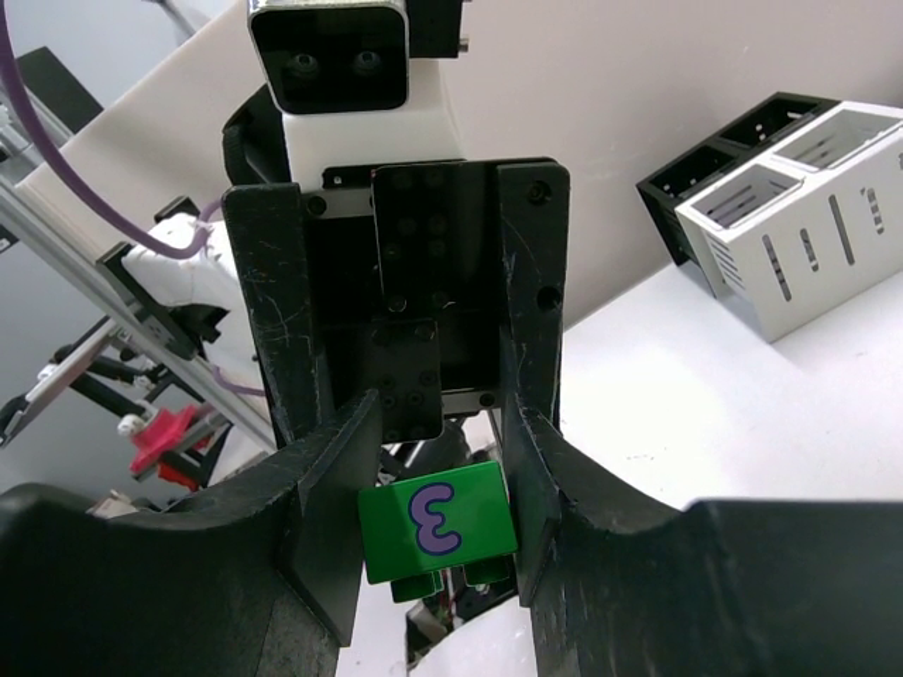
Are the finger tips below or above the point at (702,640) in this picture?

above

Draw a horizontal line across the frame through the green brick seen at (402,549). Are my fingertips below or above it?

above

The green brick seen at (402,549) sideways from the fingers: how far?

0.6 centimeters left

